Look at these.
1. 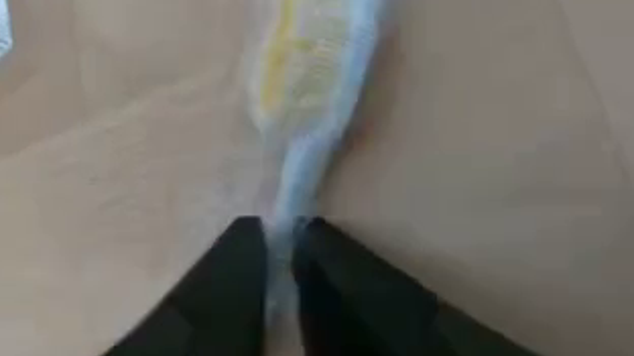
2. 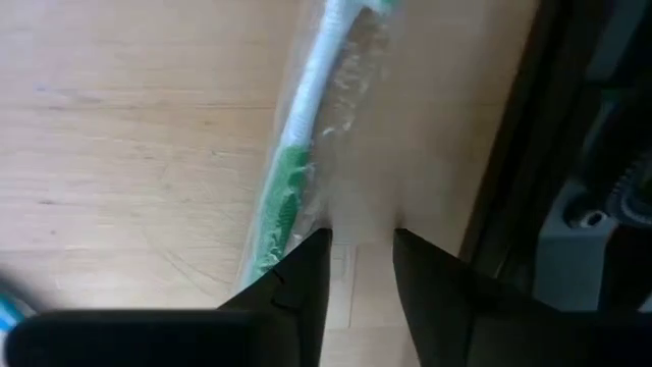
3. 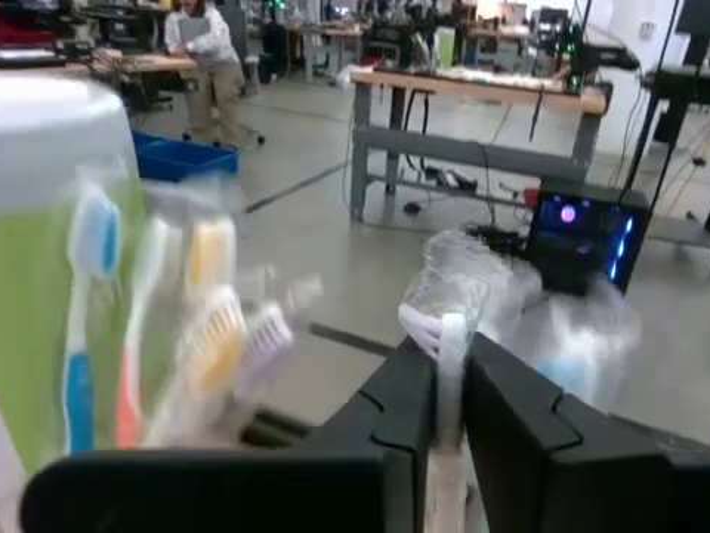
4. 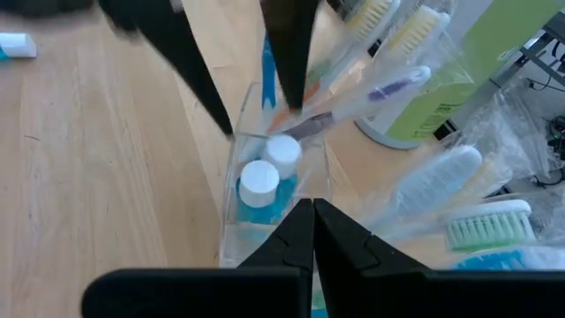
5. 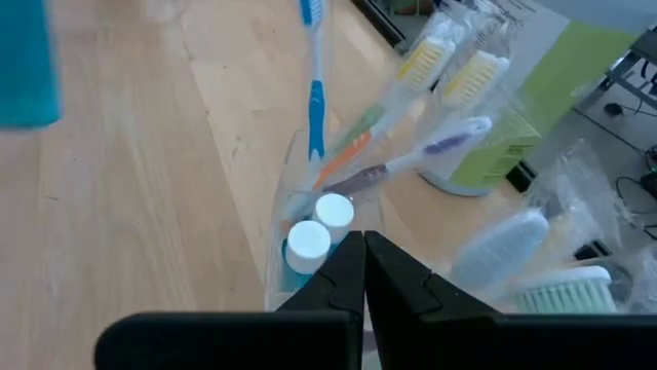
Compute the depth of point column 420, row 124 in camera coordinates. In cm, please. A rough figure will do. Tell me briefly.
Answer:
Looks like 35 cm.
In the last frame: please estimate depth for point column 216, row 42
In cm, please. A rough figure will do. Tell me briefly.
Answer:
Somewhere near 43 cm.
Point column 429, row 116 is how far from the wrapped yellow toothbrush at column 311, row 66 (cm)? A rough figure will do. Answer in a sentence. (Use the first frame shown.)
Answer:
The distance is about 2 cm.
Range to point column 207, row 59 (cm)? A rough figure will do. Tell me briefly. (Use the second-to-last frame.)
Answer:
36 cm or so.
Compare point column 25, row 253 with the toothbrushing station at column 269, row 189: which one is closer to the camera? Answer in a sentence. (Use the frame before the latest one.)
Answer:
It's the toothbrushing station at column 269, row 189.
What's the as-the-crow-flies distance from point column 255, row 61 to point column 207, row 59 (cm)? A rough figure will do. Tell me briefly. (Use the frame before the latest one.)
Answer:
Roughly 6 cm.
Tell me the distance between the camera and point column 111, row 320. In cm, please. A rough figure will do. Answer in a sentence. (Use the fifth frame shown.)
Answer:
The depth is 21 cm.
